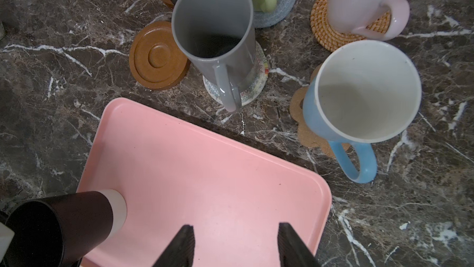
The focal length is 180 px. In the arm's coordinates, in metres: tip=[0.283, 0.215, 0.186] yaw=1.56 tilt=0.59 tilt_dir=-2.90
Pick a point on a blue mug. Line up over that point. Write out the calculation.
Blue mug: pixel (357, 74)
Where the gripper would land: (255, 182)
Offset right in the picture ≈ 0.113 m
Offset up in the picture ≈ 0.120 m
Picture right, in the arm's axes = (cos(yaw), sin(yaw)) = (cos(1.56), sin(1.56)) = (0.011, 1.000)
Picture up, in the arm's axes = (-sin(yaw), cos(yaw)) = (-1.000, 0.011)
Move = offset right × picture right + offset up × picture up = 0.113 × (0.011, 1.000) + 0.120 × (-1.000, 0.011) = (-0.119, 0.114) m
New position = tip + move = (0.283, 0.215) + (-0.119, 0.114) = (0.164, 0.329) m
Length of the move = √((-0.119)² + 0.114²) = 0.165 m
Lined up before the move (within 0.02 m)? 0.165 ≥ 0.02, so no
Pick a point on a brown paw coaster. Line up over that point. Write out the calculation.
Brown paw coaster: pixel (309, 140)
Where the gripper would land: (255, 182)
Offset right in the picture ≈ 0.076 m
Offset up in the picture ≈ 0.058 m
Picture right, in the arm's axes = (cos(yaw), sin(yaw)) = (cos(1.56), sin(1.56)) = (0.011, 1.000)
Picture up, in the arm's axes = (-sin(yaw), cos(yaw)) = (-1.000, 0.011)
Move = offset right × picture right + offset up × picture up = 0.076 × (0.011, 1.000) + 0.058 × (-1.000, 0.011) = (-0.057, 0.077) m
New position = tip + move = (0.283, 0.215) + (-0.057, 0.077) = (0.226, 0.292) m
Length of the move = √((-0.057)² + 0.077²) = 0.096 m
Lined up before the move (within 0.02 m)? 0.096 ≥ 0.02, so no
